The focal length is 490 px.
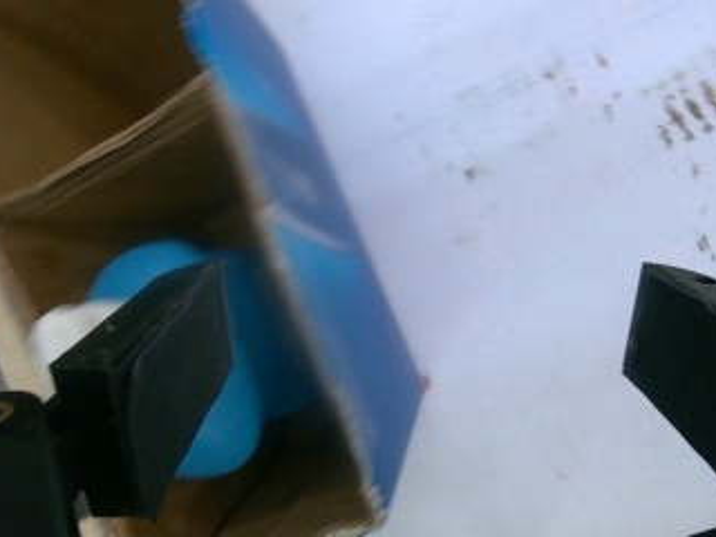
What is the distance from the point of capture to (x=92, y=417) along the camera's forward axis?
2.57 inches

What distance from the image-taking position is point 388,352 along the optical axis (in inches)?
9.95

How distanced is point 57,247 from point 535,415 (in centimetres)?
27.0

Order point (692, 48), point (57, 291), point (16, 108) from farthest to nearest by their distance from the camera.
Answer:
point (692, 48) > point (16, 108) > point (57, 291)

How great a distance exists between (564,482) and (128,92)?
35.5 cm

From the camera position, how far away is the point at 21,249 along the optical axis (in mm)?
178

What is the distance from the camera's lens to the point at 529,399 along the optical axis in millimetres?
298

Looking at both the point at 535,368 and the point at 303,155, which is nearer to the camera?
the point at 303,155

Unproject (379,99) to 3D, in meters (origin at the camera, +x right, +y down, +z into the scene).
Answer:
(0.014, -0.108, 0.309)

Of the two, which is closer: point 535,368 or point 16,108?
point 16,108

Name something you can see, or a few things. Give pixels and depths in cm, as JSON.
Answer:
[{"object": "white sheet", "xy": [578, 202], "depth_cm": 28.9}]

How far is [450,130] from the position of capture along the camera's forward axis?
30.2 cm

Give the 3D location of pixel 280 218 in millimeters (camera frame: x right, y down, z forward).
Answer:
(-25, -17, 162)

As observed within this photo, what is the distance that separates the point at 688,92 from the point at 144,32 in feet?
1.02

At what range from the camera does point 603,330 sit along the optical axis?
289 millimetres

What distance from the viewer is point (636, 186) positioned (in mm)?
283

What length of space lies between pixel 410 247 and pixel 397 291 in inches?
1.17

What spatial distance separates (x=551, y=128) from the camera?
0.29 m
